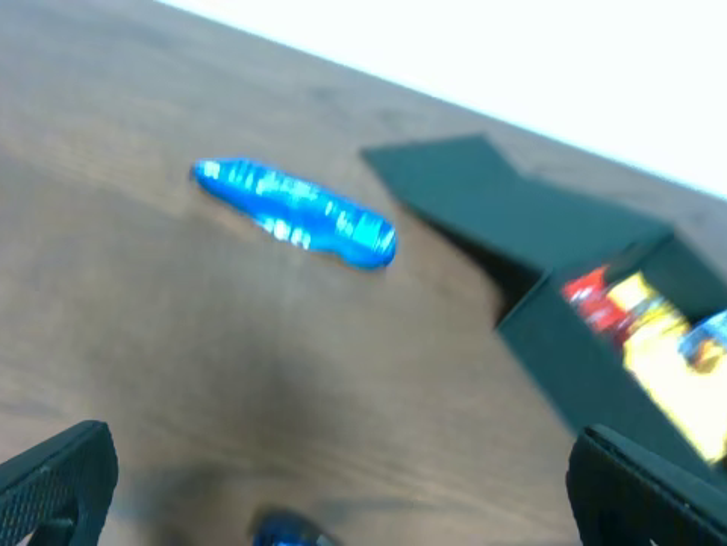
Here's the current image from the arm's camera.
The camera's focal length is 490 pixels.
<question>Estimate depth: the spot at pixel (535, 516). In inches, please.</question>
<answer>13.2</answer>
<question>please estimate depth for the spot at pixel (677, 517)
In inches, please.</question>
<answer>2.6</answer>
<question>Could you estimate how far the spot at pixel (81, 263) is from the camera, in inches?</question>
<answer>13.4</answer>
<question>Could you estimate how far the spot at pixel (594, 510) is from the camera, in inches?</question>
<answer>3.5</answer>
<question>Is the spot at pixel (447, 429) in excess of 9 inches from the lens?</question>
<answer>yes</answer>
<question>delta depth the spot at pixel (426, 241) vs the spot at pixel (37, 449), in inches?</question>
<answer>15.5</answer>
